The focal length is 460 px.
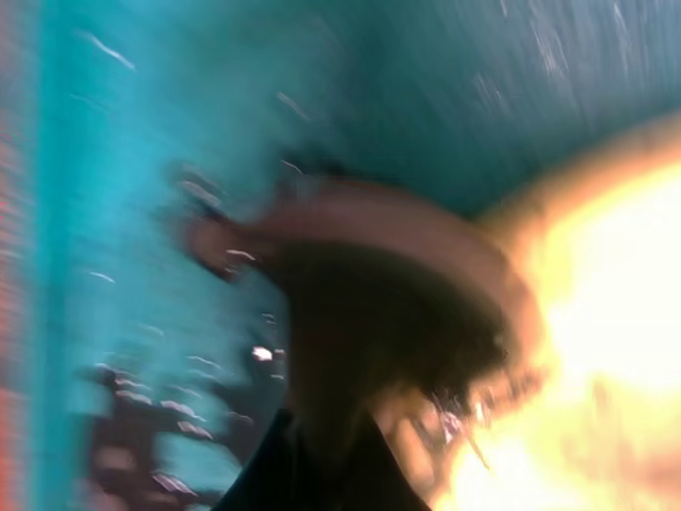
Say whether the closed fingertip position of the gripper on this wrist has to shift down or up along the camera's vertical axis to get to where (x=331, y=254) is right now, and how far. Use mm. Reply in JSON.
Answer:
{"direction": "up", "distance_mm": 34}

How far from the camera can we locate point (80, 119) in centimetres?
11.4

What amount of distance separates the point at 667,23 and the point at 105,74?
121mm

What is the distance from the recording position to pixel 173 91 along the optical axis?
10.7 cm

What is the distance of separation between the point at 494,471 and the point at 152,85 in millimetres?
137

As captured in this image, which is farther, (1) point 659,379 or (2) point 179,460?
(2) point 179,460

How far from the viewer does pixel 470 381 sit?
0.12 m

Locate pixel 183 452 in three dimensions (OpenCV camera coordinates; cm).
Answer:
(-5.2, 6.6, 15.1)

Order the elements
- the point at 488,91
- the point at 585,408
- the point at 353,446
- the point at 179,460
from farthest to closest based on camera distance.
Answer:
1. the point at 179,460
2. the point at 585,408
3. the point at 488,91
4. the point at 353,446

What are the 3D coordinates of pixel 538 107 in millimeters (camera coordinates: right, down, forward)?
(42, -31, 98)

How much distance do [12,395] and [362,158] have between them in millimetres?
149

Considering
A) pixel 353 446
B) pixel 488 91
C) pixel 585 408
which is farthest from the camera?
pixel 585 408

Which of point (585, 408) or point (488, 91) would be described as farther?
point (585, 408)

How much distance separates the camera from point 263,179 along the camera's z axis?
112 millimetres

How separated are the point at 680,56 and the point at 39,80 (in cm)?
14.4

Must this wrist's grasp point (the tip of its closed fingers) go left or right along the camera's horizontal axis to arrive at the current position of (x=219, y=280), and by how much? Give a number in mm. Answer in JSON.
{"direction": "left", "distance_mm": 28}

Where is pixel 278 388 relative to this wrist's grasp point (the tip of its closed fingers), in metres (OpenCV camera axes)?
(-0.013, 0.005, 0.038)

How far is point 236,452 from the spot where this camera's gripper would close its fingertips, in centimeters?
6.5

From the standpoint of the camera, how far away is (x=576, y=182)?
0.337ft

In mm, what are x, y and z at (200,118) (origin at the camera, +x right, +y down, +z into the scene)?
(-33, -33, 109)

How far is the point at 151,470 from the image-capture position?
157 mm

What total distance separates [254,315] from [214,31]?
2.81 inches

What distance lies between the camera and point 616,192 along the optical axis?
102 mm

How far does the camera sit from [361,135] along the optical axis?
10.6cm

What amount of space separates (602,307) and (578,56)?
5.7 centimetres

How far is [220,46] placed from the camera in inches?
4.02
